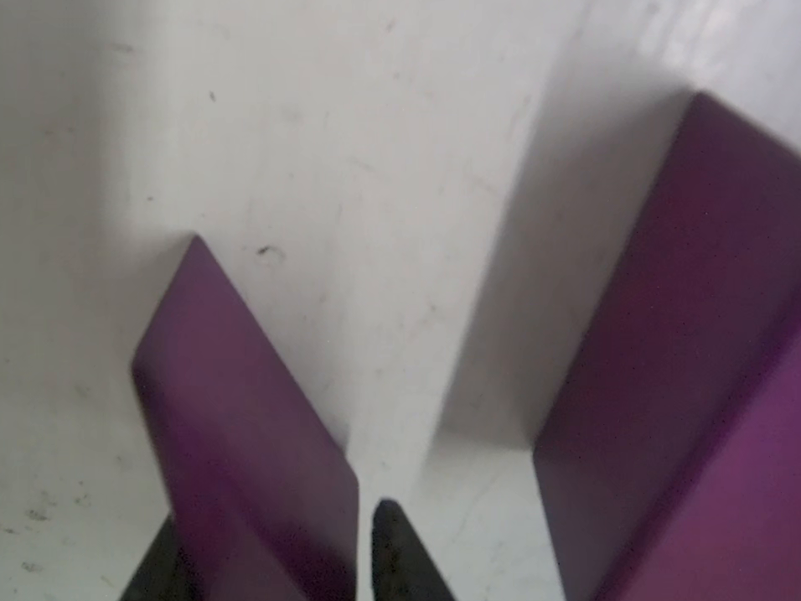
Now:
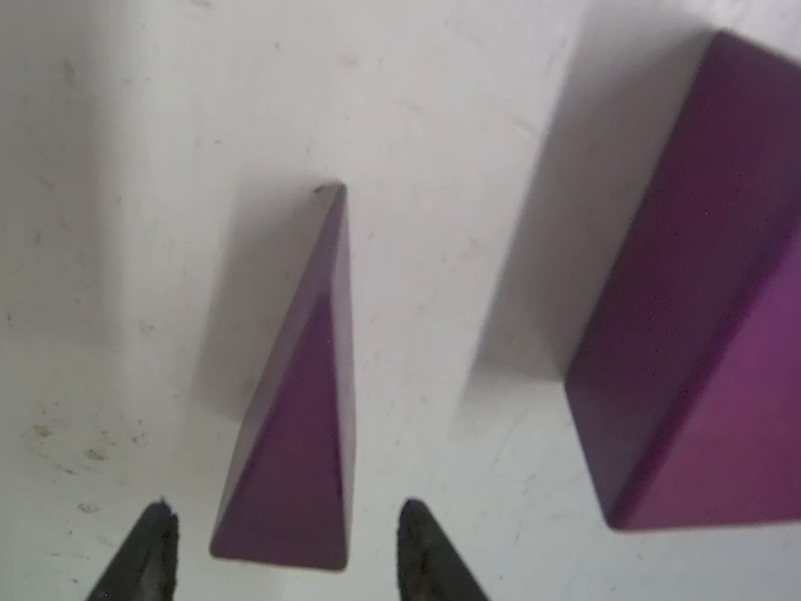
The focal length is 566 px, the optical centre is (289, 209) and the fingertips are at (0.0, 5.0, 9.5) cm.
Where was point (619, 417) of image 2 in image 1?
[590, 513]
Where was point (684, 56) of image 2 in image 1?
[660, 117]
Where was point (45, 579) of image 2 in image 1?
out of view
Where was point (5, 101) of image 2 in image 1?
out of view
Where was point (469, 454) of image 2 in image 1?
[434, 520]
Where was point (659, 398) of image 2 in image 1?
[634, 505]
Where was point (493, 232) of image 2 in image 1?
[455, 298]
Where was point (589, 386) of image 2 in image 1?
[558, 464]
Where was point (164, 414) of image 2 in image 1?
[106, 476]
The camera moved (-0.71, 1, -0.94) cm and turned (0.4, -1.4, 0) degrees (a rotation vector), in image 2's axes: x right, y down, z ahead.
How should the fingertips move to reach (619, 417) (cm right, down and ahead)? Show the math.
Match in image 1: (590, 513)
Lens distortion: small
Without the rotation = (590, 513) rotated by (-0.4, 1.4, 0) degrees = (609, 522)
Disparity in y = 522 - 417 = 105 px
Pixels from centre = 522 - 209 = 313 px
Depth = (focal length * move down - pixels from centre * move ahead) / disparity = (566 * 1 - 313 * (-0.94)) / 105 = (566 - (-294.22)) / 105 = 860.22 / 105 = 8.2 cm
Right of the camera ~ 4.8 cm
Down from the camera ~ 2.8 cm
Offset = (right, down, depth) - fingertips = (4.8, 2.8, 8.2) - (0.0, 5.0, 9.5) = (4.8, -2.2, -1.3) cm
Would the fingertips close on that exact spot? no
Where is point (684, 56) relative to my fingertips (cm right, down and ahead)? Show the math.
Match in image 1: (660, 117)
Lens distortion: small
Without the rotation = (660, 117) rotated by (-0.4, 1.4, 0) degrees = (680, 120)
Disparity in y = 120 - 56 = 64 px
Pixels from centre = 120 - 209 = -89 px
Depth = (focal length * move down - pixels from centre * move ahead) / disparity = (566 * 1 - (-89) * (-0.94)) / 64 = (566 - 83.66) / 64 = 482.34 / 64 = 7.5 cm
Right of the camera = (x - centre x) * depth / focal length = (684 - 289) * 7.5 / 566 = 5.2 cm
Down from the camera = (y - centre y) * depth / focal length = (56 - 209) * 7.5 / 566 = -2.0 cm
Offset = (right, down, depth) - fingertips = (5.2, -2.0, 7.5) - (0.0, 5.0, 9.5) = (5.2, -7.0, -2.0) cm
Would the fingertips close on that exact spot? no
